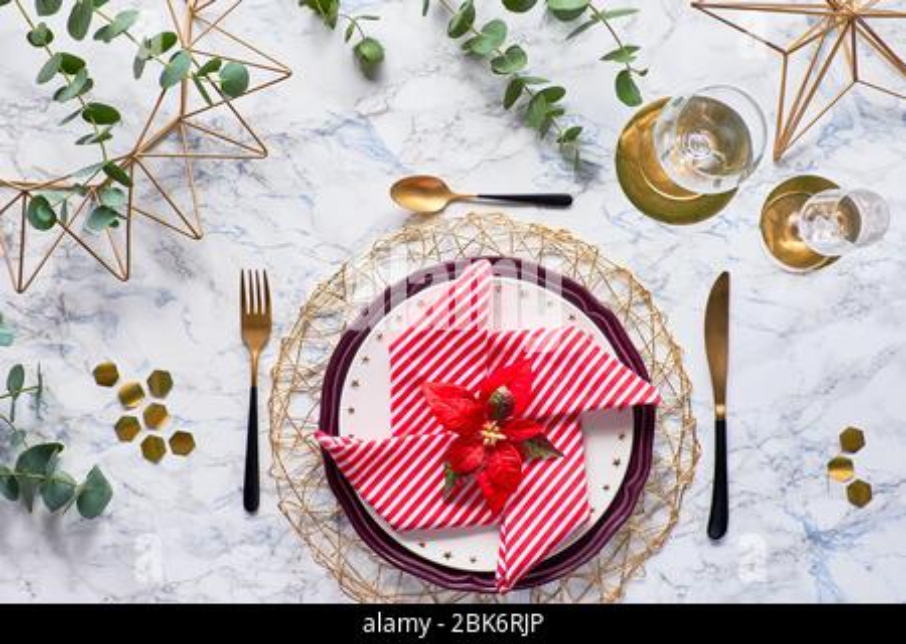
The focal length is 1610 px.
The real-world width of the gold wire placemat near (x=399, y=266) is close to 0.36 meters.
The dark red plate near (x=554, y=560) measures 0.28 meters across.
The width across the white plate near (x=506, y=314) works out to 0.25 meters.
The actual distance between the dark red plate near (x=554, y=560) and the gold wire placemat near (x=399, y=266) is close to 0.29 meters.
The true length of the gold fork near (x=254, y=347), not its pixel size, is 0.21 meters.
